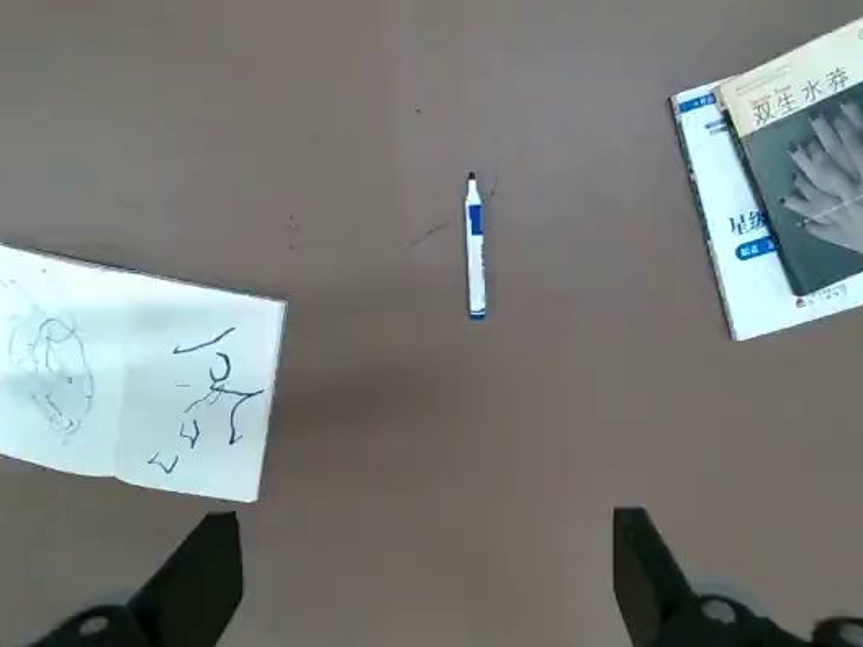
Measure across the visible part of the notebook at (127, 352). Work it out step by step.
Actual size ≈ 21.4 cm
Endpoints: (104, 476), (142, 273)
Size in the image = √((142 - 104)² + (476 - 273)²) = 207 px
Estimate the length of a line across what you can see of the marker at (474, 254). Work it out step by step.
Actual size ≈ 13.7 cm
Endpoints: (472, 172), (477, 318)
Size in the image = √((477 - 472)² + (318 - 172)²) = 146 px
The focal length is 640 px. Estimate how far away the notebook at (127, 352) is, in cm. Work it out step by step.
Distance from the camera = focal length · actual size / size in the image = 640 · 21.4 / 207 = 66.2 cm
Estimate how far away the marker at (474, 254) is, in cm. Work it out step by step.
Distance from the camera = focal length · actual size / size in the image = 640 · 13.7 / 146 = 60.1 cm
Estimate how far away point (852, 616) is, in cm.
65.3
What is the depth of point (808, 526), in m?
0.639
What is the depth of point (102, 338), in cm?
61.4
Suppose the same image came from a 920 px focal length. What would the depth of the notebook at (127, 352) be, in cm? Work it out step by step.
Distance from the camera = focal length · actual size / size in the image = 920 · 21.4 / 207 = 95.1 cm
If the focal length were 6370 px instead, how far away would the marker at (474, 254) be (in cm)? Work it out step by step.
Distance from the camera = focal length · actual size / size in the image = 6370 · 13.7 / 146 = 597.7 cm
